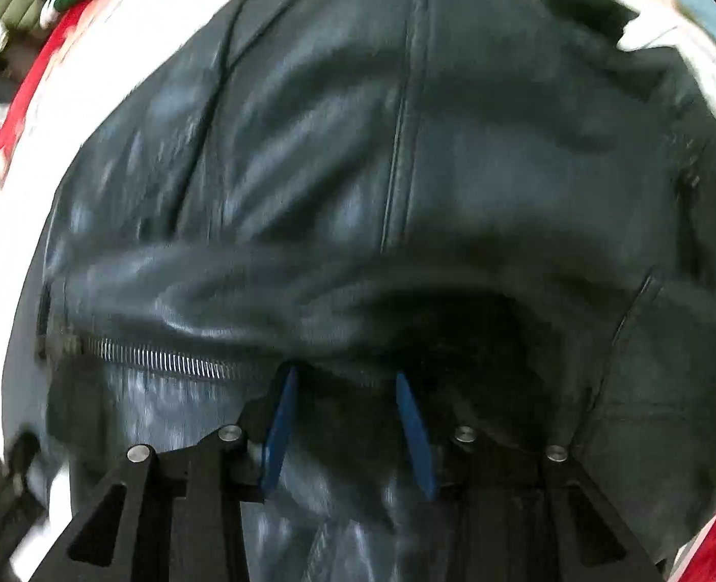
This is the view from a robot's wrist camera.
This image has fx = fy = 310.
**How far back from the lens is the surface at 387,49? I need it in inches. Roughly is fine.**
That's 4in.

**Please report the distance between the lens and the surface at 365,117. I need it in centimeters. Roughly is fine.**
Roughly 10cm.

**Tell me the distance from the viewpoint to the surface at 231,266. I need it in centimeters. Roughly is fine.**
It's about 11cm away.

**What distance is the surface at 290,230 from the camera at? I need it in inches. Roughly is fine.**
That's 4in.

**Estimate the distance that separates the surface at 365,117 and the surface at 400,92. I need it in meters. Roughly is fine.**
Around 0.02m.

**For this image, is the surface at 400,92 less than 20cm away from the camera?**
yes

